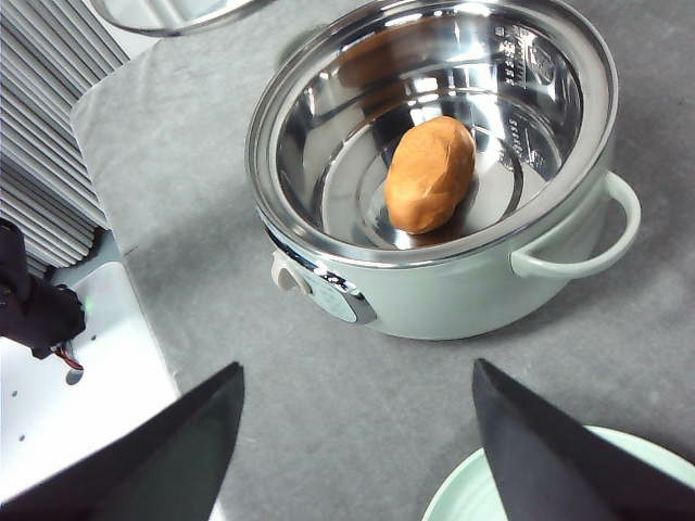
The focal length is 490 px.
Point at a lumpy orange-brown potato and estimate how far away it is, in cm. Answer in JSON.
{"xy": [430, 173], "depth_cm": 33.2}
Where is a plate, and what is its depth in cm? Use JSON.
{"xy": [467, 496], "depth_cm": 31.4}
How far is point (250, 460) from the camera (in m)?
0.38
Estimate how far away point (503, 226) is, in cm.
25.8
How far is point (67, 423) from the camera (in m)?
0.45
